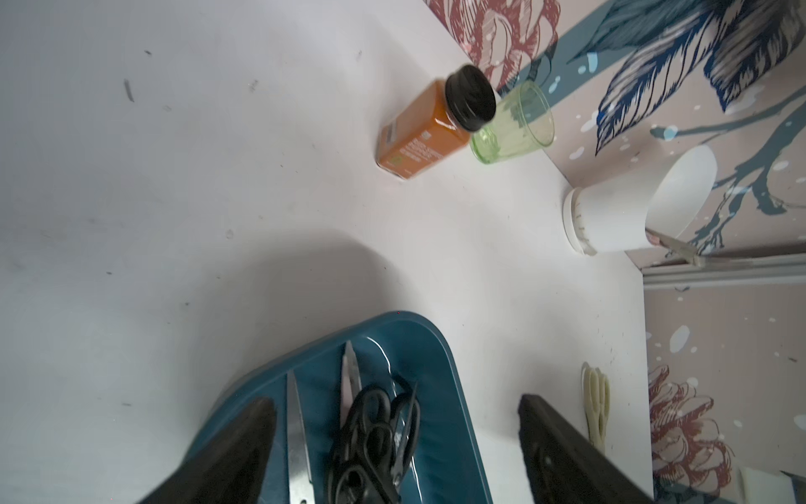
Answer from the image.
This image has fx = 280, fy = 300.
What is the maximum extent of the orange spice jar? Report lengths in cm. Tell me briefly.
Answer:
Maybe 10.9 cm.
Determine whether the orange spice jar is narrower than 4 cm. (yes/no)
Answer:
no
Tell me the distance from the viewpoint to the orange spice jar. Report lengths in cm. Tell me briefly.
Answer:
About 20.5 cm.
